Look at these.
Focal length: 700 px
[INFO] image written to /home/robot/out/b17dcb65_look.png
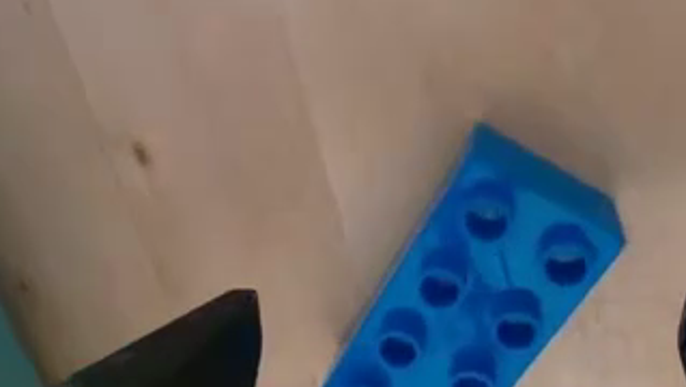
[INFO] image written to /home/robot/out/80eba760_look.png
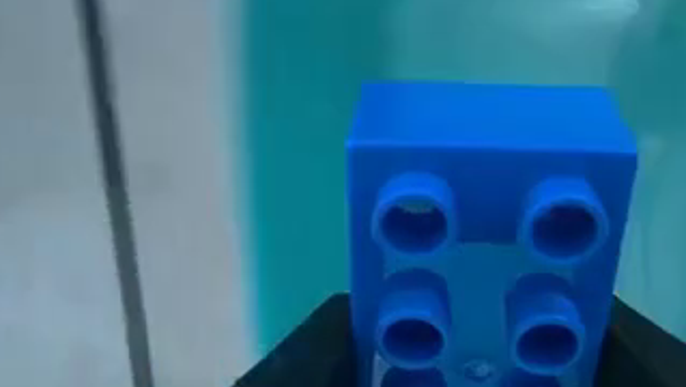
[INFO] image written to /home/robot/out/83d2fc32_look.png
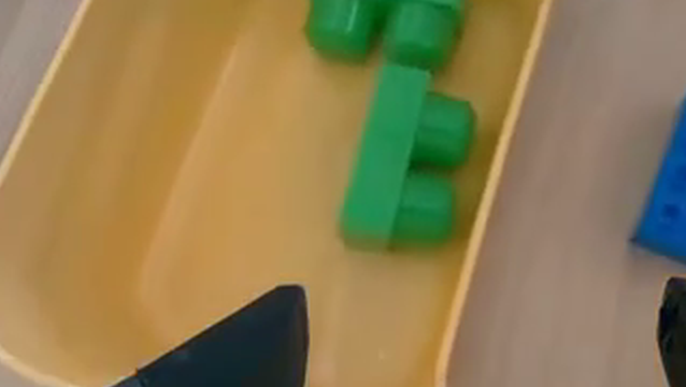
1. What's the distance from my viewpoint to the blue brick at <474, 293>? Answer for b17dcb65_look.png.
About 5.4 inches from the camera.
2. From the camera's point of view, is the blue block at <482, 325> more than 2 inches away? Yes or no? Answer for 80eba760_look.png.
Yes
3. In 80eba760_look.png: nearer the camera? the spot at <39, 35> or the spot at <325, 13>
I'd say the spot at <325, 13>.
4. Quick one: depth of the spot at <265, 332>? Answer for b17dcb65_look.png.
It's about 6.7 inches away.
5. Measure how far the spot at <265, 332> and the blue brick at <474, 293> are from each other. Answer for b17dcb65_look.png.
About 2.3 inches apart.
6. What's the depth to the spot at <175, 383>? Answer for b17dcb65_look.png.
It's about 3.1 inches away.
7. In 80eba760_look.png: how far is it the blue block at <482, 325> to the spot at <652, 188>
Around 6.6 inches, point to point.
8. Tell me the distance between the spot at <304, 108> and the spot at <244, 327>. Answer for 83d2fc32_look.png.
8.3 inches
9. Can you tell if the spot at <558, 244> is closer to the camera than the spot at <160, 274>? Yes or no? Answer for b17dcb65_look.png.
Yes
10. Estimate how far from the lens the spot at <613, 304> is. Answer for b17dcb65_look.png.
I'd say 5.8 inches.
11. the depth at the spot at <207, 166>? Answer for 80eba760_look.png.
I'd say 56.2 inches.
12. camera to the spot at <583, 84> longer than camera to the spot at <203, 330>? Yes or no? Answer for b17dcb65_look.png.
Yes
